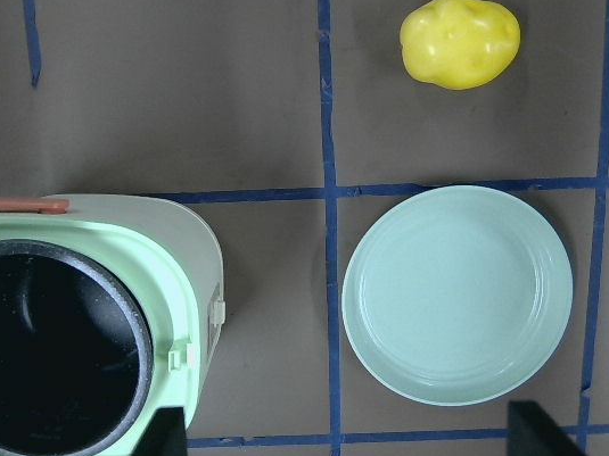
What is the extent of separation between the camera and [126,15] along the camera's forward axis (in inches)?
17.06

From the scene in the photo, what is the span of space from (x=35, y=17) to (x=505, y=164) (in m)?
0.42

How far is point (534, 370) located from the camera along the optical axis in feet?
1.54

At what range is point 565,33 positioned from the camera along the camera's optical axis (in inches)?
17.05

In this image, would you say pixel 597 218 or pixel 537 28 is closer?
pixel 537 28

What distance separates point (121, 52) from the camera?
0.44 metres

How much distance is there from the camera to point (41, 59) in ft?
1.45

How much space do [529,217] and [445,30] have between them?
0.17 meters

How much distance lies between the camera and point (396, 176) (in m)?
0.46

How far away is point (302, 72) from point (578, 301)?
325 millimetres

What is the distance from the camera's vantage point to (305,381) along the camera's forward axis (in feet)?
1.64

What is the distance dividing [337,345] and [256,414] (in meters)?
0.10

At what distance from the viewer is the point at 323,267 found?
1.562 ft

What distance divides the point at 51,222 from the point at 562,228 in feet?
1.34

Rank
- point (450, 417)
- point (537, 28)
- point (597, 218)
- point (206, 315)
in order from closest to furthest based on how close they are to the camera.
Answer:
point (206, 315) → point (537, 28) → point (597, 218) → point (450, 417)

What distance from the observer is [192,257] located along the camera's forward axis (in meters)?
0.35

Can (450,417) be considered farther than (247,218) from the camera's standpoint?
Yes

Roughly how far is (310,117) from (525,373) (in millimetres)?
300

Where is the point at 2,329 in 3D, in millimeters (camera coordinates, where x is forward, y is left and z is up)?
(376, 215, -72)

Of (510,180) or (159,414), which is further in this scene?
(510,180)

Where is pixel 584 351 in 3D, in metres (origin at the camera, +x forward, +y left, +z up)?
(0.490, -0.262, -0.116)

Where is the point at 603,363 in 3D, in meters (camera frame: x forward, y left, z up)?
(0.492, -0.281, -0.127)

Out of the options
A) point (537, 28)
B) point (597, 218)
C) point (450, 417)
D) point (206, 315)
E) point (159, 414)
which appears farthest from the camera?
point (450, 417)
